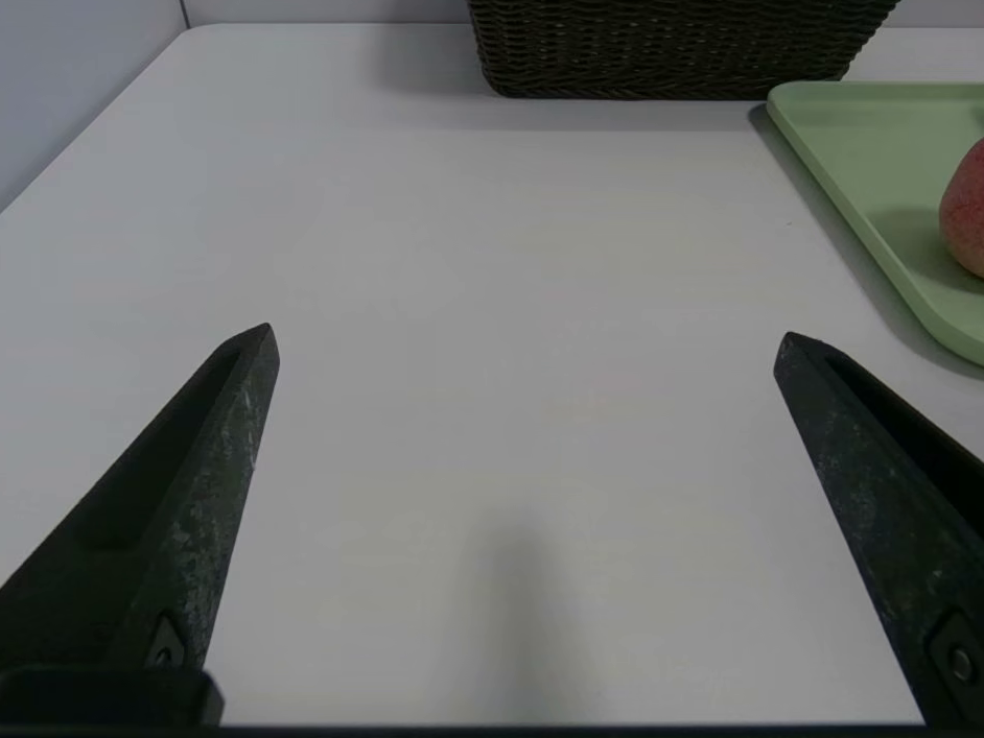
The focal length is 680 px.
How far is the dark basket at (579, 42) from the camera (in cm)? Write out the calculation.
Actual span ~ 23.5 cm
Edges: (477, 42), (864, 42)
Span in pixels = 864 - 477 = 387 px
Depth = focal length * actual span / span in pixels = 680 * 23.5 / 387 = 41.3 cm
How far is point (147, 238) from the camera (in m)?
0.32
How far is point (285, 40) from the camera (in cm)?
53.1
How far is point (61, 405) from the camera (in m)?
0.24
